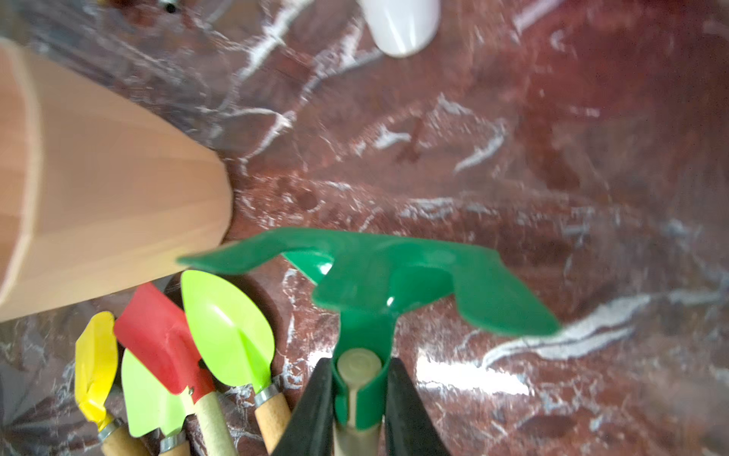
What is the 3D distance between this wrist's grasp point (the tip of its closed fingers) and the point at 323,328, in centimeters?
10.7

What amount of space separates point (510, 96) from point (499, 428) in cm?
18.8

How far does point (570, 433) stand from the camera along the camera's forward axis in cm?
14.3

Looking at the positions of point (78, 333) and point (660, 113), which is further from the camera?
point (78, 333)

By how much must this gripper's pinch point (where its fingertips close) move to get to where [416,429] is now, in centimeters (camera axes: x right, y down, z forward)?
(1.4, -0.4, -3.3)

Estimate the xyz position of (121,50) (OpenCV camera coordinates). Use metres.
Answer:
(-0.266, -0.182, 0.287)

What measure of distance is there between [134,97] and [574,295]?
423mm

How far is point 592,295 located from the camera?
0.465ft

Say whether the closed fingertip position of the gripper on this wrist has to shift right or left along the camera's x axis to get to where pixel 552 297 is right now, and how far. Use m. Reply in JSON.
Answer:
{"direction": "right", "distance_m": 0.112}

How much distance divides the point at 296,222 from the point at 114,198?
10.7 cm

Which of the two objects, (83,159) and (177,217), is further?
(177,217)

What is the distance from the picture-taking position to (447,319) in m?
0.166

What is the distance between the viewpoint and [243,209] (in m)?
0.224

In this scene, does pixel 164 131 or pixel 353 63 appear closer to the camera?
pixel 164 131

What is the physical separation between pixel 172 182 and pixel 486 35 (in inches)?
8.68

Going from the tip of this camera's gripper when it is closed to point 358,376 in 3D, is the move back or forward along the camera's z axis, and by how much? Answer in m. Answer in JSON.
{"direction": "back", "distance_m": 0.017}

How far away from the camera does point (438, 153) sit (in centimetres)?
17.1

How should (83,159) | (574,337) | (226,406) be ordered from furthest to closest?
(226,406), (574,337), (83,159)

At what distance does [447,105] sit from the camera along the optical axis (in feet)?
0.559

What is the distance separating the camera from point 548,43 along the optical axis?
6.01 inches

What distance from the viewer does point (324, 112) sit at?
20.1cm

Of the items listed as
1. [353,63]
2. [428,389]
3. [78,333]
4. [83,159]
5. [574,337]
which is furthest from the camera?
[78,333]

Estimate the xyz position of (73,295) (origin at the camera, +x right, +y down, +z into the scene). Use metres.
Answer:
(-0.155, 0.037, 0.140)

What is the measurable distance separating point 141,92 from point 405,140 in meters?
0.293

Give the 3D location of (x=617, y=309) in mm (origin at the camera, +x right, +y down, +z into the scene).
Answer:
(140, 43, 138)

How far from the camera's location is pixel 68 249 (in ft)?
0.396
